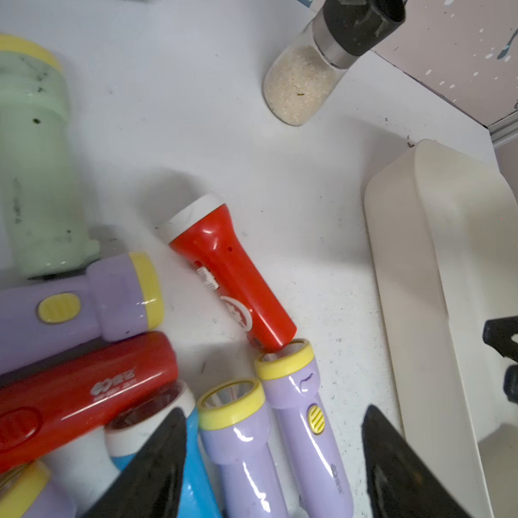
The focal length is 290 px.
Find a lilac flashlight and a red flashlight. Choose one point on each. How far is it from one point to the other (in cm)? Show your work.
Lilac flashlight: at (287, 369), depth ≈ 19.9 cm
Red flashlight: at (198, 232), depth ≈ 18.8 cm
Gap in the image plane ≈ 10.4 cm
Depth gap = 19.9 − 18.8 = 1.1 cm
Straight-line distance = √(gap in the image plane² + depth gap²) = √(10.4² + 1.1²) = 10.5 cm
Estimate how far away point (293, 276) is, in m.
0.272
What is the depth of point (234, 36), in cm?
30.6
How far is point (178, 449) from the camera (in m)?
0.086
